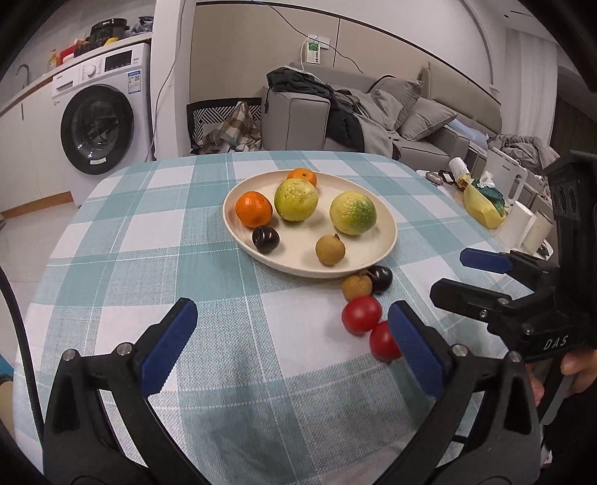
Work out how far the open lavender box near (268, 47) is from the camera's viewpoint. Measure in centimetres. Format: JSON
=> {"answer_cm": null}
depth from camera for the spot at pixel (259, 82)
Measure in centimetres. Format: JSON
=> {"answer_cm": 201.1}
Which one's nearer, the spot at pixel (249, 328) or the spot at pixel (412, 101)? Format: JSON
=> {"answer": "spot at pixel (249, 328)"}
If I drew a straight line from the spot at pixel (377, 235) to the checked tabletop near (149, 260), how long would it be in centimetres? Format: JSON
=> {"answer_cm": 31.4}
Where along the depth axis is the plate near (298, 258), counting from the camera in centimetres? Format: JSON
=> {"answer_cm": 27.7}
